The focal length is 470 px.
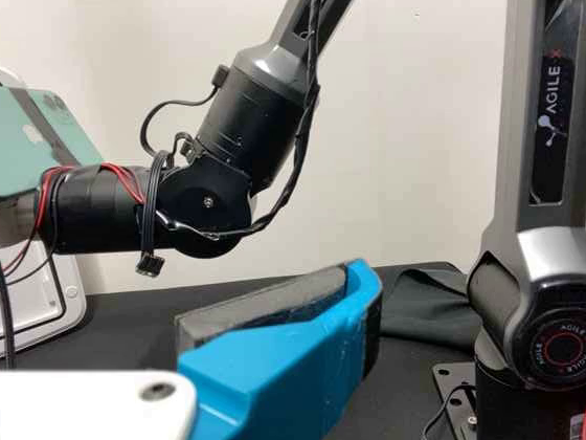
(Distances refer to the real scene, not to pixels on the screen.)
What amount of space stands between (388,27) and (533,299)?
499mm

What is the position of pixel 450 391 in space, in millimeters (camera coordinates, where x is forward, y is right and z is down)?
(419, 141, 154)

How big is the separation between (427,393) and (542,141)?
0.873 ft

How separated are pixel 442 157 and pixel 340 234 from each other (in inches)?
7.52

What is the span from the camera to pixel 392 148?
698 millimetres

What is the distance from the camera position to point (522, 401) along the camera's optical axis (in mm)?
294

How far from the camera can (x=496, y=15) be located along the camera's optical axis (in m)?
0.652

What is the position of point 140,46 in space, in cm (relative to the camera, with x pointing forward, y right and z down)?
(67.5, -21.5, -24.4)

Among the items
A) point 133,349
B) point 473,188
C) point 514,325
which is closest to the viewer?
point 514,325

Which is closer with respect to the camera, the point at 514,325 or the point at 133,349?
the point at 514,325

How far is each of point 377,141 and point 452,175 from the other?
126 millimetres

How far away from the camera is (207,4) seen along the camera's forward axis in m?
0.658

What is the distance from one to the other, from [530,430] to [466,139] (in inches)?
19.05

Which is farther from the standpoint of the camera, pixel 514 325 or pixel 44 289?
pixel 44 289

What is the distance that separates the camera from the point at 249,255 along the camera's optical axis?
751 mm

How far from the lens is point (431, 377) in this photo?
1.500ft

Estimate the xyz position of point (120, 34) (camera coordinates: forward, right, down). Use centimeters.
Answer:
(67.1, -24.1, -26.0)

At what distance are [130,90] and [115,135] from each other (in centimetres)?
7.3

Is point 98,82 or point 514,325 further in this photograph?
point 98,82

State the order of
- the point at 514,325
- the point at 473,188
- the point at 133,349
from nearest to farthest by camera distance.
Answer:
the point at 514,325, the point at 133,349, the point at 473,188

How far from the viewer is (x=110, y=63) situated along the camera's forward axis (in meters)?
0.681

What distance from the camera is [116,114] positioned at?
707 mm

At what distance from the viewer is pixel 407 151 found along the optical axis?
2.294 ft
